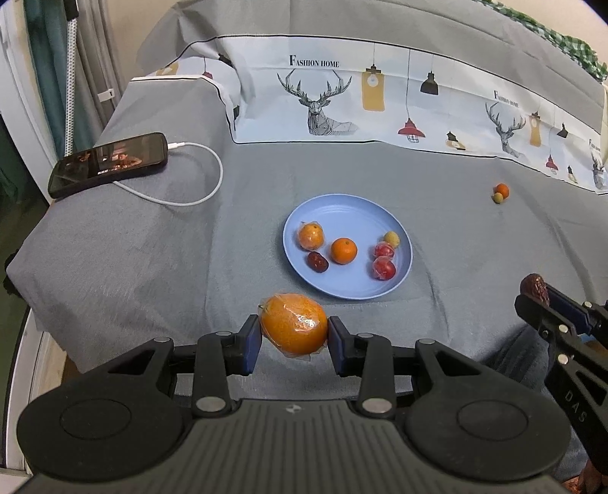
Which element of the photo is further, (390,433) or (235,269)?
(235,269)

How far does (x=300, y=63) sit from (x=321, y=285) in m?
0.560

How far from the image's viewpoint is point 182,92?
1.359ft

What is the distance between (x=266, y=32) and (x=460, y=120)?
58.9 cm

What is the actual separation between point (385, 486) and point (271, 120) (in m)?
0.710

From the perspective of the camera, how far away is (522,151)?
0.669 metres

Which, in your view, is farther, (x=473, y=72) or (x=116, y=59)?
(x=116, y=59)

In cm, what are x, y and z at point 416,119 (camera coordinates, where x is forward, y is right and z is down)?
(65.7, 32.6, -36.8)

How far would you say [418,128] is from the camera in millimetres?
655

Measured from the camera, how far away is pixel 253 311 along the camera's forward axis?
370mm

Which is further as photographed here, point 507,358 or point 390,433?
point 507,358

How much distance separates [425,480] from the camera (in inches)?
1.37

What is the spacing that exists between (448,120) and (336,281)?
63.0cm

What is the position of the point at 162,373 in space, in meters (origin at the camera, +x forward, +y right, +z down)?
(0.073, -0.040, 0.036)

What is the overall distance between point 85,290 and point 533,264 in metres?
0.716

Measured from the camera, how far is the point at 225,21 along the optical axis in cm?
49.5

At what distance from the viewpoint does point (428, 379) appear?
71 mm

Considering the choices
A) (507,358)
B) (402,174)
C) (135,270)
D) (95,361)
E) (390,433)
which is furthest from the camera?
(402,174)

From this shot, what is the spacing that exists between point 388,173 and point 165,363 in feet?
1.882

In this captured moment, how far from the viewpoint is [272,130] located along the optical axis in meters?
0.626

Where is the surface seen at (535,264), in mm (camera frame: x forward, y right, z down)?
(431, 496, 21)

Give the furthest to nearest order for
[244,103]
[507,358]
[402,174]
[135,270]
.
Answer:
[244,103]
[402,174]
[507,358]
[135,270]

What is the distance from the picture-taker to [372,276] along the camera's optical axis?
0.405 m
